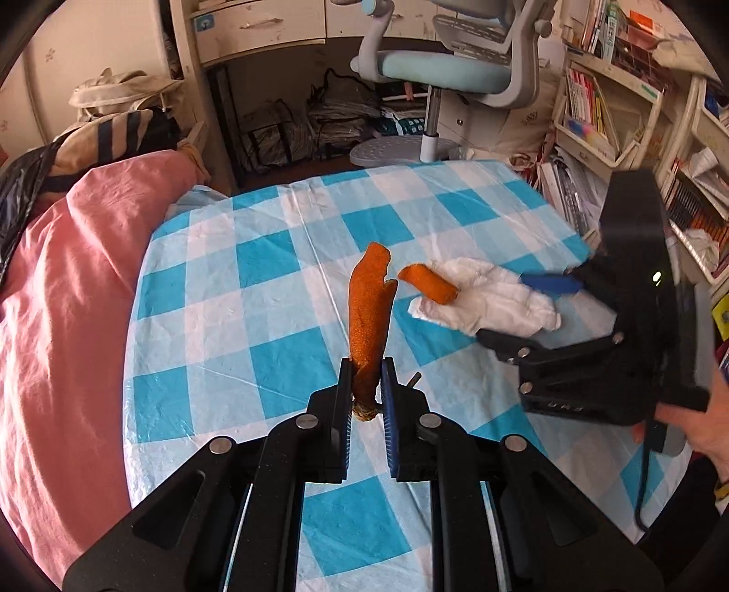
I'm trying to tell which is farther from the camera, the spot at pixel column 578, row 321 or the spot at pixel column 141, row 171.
spot at pixel column 141, row 171
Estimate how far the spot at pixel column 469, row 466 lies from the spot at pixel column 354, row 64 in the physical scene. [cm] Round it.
79
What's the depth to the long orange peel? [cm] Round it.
13
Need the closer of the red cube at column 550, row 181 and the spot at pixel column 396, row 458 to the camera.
Not in this picture.
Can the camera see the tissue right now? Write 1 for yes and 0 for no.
1
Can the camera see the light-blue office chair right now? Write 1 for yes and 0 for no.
1
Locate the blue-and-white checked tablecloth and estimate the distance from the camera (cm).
column 274, row 255, 24 cm
